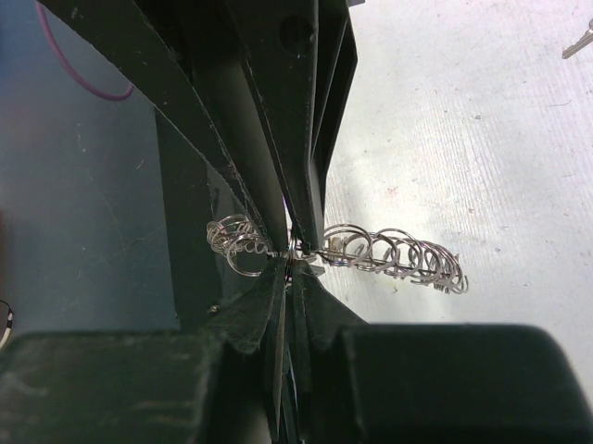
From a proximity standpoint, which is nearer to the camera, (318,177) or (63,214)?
(318,177)

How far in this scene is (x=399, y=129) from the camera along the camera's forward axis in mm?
386

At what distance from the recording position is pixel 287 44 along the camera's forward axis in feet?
0.274

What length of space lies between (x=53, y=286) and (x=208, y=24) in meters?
0.567

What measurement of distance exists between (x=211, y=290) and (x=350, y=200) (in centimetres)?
19.6

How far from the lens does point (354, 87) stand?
41.0 cm

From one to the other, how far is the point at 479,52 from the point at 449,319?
270 mm

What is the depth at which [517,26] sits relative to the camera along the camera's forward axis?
1.177 feet

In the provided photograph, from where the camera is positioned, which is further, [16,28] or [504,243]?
[16,28]

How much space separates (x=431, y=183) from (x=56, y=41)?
638mm

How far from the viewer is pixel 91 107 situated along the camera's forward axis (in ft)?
1.809

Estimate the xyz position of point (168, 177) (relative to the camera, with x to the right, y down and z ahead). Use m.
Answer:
(-0.167, -0.058, 0.482)

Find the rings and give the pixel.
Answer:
(394, 254)

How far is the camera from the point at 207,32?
94 millimetres

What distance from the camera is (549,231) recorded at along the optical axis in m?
0.326

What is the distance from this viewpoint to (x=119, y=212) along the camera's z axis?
50.3 centimetres

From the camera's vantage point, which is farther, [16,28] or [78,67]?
[16,28]

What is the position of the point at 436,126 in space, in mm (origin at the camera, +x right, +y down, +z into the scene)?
(146, -97, 373)
